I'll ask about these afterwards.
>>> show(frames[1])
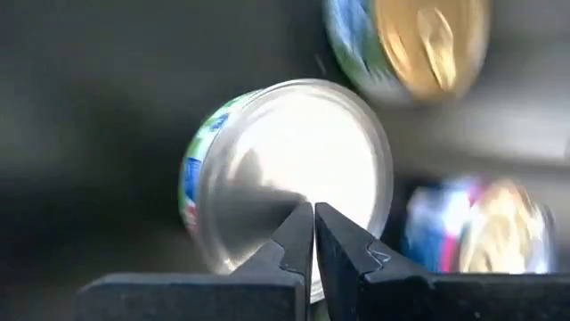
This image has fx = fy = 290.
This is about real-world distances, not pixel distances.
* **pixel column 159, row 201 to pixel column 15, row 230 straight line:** 45 mm
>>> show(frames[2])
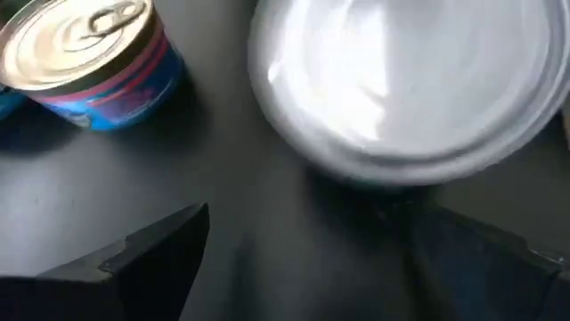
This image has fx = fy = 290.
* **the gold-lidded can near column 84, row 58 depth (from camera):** 142 mm
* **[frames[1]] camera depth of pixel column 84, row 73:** 99 mm
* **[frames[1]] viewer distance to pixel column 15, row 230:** 95 mm
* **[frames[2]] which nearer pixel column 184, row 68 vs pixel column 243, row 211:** pixel column 243, row 211
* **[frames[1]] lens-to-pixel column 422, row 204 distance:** 178 mm
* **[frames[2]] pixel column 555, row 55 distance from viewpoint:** 73 mm
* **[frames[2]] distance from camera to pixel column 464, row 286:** 82 mm
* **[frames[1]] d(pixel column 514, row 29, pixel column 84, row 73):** 310 mm
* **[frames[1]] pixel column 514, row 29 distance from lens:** 241 mm
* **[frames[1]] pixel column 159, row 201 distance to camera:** 115 mm
